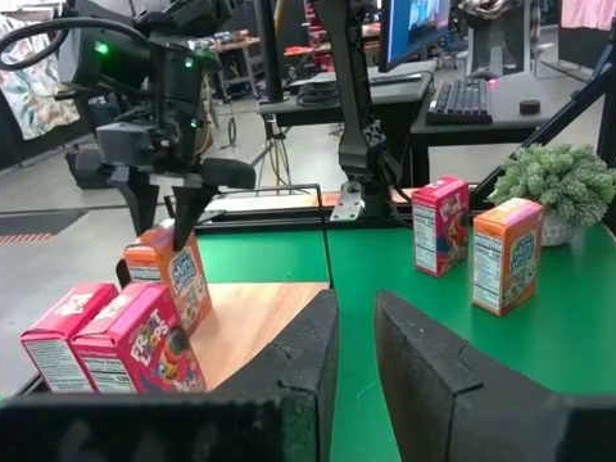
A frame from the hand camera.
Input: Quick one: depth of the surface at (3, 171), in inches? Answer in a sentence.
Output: The camera is separated from the surface at (3, 171) by 204.7 in.
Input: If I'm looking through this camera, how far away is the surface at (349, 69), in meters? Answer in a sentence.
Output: The depth of the surface at (349, 69) is 0.616 m.
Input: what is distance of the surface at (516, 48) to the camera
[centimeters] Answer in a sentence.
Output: Looking through the camera, the surface at (516, 48) is about 332.8 cm away.
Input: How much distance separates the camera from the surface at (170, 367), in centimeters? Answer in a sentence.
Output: The z-distance from the camera to the surface at (170, 367) is 35.5 cm.
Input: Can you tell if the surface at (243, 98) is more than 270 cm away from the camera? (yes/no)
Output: Yes.
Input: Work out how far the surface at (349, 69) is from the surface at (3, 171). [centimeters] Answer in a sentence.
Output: The surface at (349, 69) and the surface at (3, 171) are 599.7 cm apart.
